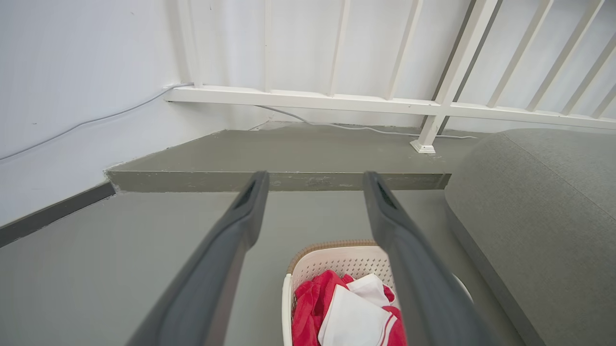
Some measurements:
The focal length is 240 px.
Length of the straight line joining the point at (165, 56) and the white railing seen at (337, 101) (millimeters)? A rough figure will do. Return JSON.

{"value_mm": 481}

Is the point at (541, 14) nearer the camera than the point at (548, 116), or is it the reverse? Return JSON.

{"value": "point at (541, 14)"}

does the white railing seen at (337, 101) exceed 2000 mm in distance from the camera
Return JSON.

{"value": false}

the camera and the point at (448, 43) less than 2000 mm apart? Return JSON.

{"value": true}

